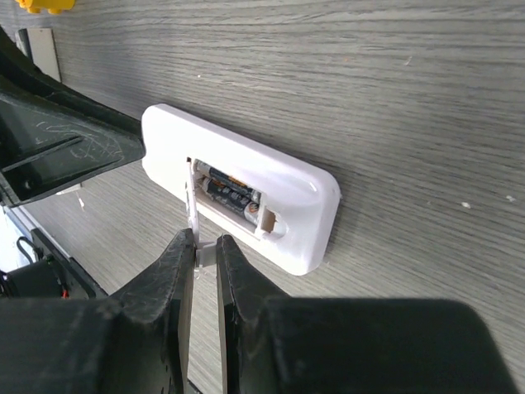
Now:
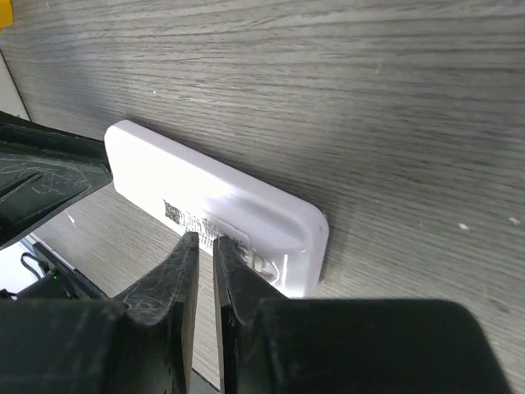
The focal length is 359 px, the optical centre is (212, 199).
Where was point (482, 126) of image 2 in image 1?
[491, 112]
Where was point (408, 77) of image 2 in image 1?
[433, 68]
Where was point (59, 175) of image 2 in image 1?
[97, 142]
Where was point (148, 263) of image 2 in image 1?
[153, 249]
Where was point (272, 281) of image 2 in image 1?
[280, 247]
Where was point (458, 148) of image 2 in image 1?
[469, 132]
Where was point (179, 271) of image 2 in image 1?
on the gripper
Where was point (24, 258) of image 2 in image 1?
[20, 242]
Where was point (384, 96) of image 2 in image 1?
[410, 84]
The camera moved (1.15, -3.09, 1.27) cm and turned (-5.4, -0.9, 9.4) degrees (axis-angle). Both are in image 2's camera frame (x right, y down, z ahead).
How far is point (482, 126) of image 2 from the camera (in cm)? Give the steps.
In image 1: (491, 112)
Lens distortion: small
Without the rotation = (491, 112) rotated by (5.4, 0.9, -9.4) degrees = (488, 26)
Disparity in y = 26 - 126 = -100 px
Pixels from centre = 26 - 199 = -173 px
Depth = (focal length · move down - pixels from centre · move ahead) / disparity = (359 · (-3.09) - (-173) · 1.27) / (-100) = (-1109.31 - (-219.71)) / (-100) = -889.6 / (-100) = 8.9 cm
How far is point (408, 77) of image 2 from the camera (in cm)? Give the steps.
In image 1: (433, 68)
Lens distortion: small
Without the rotation = (433, 68) rotated by (5.4, 0.9, -9.4) degrees = (422, -11)
Disparity in y = -11 - 77 = -88 px
Pixels from centre = -11 - 199 = -210 px
Depth = (focal length · move down - pixels from centre · move ahead) / disparity = (359 · (-3.09) - (-210) · 1.27) / (-88) = (-1109.31 - (-266.7)) / (-88) = -842.61 / (-88) = 9.6 cm
